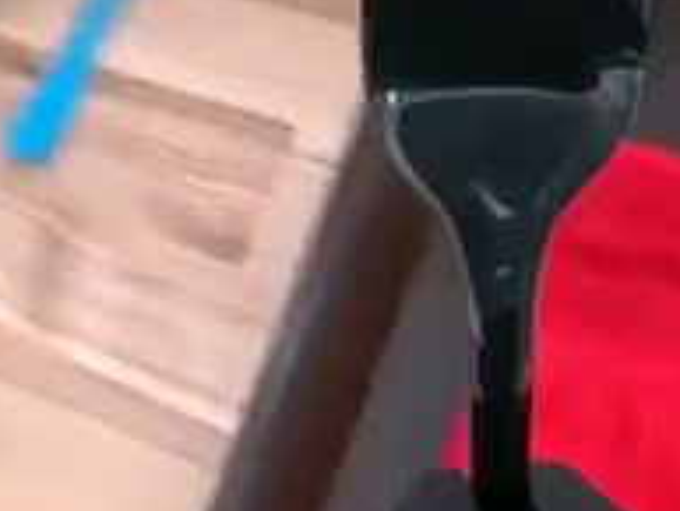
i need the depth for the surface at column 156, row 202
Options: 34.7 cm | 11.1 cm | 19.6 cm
34.7 cm
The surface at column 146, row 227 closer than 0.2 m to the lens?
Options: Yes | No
No
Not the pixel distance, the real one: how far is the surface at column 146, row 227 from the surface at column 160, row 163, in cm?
2.0 cm
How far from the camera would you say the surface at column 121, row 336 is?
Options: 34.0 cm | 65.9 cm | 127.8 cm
34.0 cm
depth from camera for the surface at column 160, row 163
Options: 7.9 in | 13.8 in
13.8 in
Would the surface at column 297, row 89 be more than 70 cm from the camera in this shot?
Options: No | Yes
No
